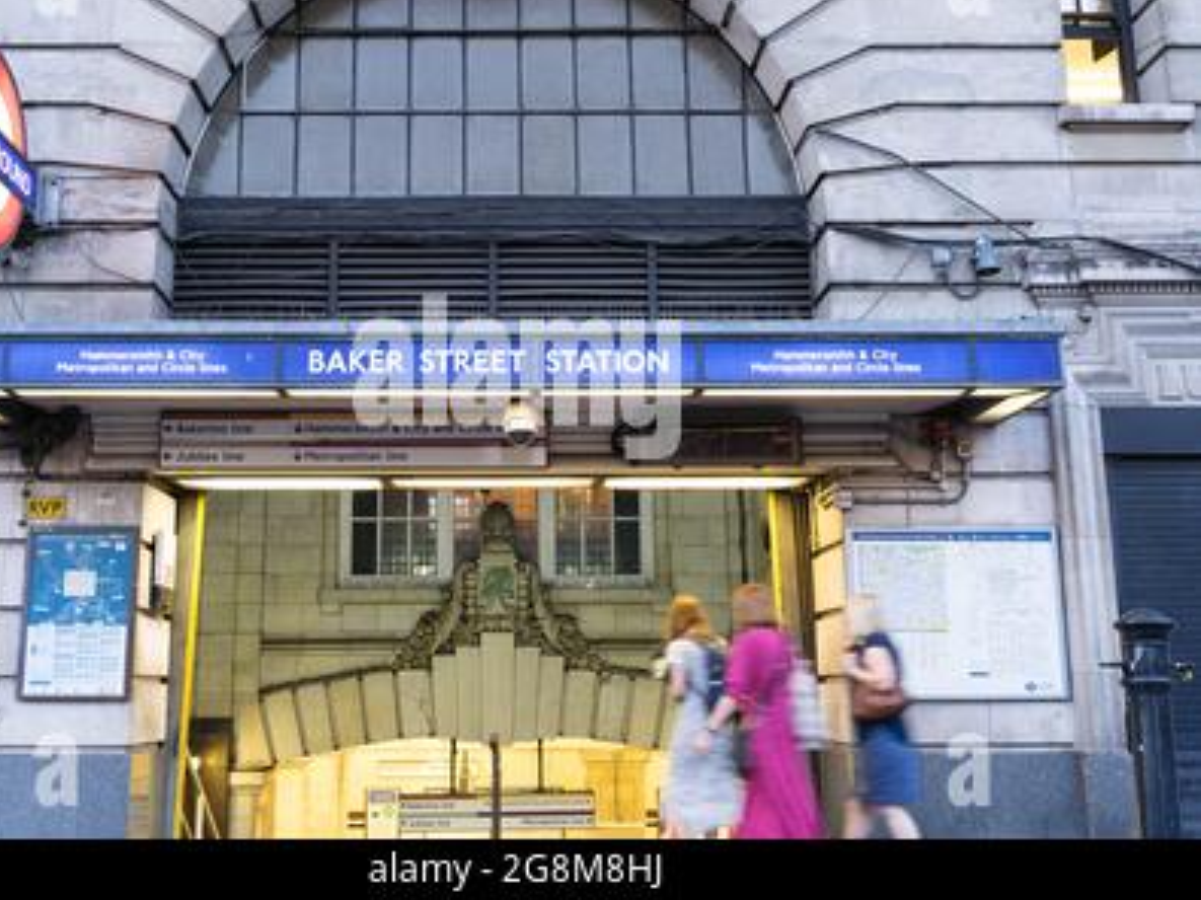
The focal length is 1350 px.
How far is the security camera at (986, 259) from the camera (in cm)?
1143.8
